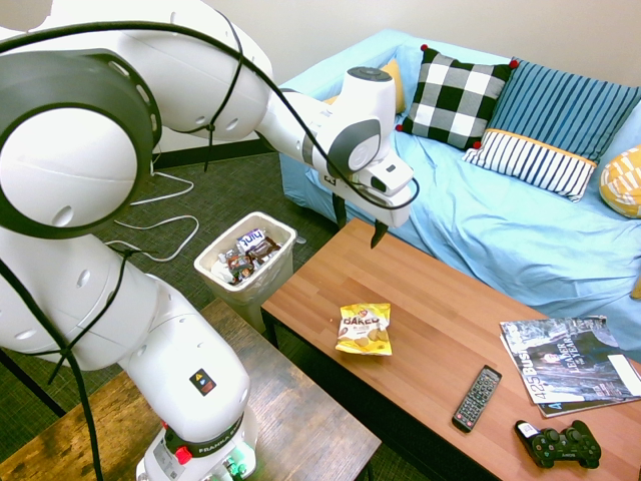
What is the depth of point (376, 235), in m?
0.770
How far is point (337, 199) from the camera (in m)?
0.802
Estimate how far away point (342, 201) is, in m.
0.793
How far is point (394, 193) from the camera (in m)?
0.661
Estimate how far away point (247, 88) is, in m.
0.348
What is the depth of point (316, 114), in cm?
56.1
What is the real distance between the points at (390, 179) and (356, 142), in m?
0.125
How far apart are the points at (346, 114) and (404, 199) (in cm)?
19.6
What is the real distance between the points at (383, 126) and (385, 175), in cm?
8.1
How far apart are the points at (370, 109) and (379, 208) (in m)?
0.196
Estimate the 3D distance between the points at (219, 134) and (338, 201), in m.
0.438
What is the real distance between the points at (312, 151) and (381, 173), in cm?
14.2
